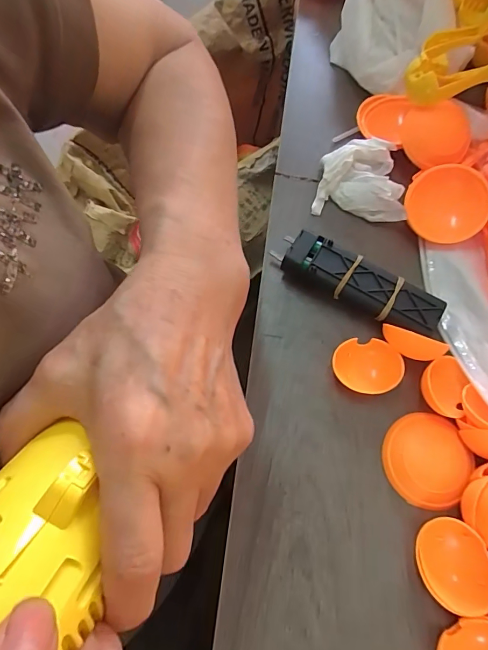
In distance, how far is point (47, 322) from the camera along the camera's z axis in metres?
0.159

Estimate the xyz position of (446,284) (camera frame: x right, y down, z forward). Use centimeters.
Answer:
(14.6, -2.9, 28.5)

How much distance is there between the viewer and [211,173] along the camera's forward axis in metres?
0.205

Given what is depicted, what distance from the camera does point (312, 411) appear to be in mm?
261

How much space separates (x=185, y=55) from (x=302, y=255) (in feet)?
0.460

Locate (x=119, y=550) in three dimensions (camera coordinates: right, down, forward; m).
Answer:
(-0.037, 0.066, 0.122)

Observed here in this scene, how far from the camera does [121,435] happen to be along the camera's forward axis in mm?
125

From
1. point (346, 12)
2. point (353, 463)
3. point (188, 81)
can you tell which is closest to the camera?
point (188, 81)

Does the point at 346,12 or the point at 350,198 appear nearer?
the point at 350,198

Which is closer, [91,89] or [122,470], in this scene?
[122,470]

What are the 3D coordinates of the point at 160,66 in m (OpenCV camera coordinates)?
(-0.047, -0.148, 0.225)

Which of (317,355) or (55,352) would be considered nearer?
(55,352)

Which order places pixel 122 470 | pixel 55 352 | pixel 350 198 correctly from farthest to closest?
pixel 350 198 → pixel 55 352 → pixel 122 470

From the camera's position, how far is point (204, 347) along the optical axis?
0.160 m

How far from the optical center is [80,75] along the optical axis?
0.678ft

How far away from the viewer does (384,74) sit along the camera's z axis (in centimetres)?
32.7

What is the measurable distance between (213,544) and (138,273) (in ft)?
0.913

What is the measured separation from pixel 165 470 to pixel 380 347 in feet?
0.573

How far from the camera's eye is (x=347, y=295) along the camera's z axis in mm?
273

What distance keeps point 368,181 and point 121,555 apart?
279mm

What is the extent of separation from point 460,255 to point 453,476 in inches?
5.99

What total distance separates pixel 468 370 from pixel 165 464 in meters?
0.204

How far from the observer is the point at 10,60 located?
0.165 metres
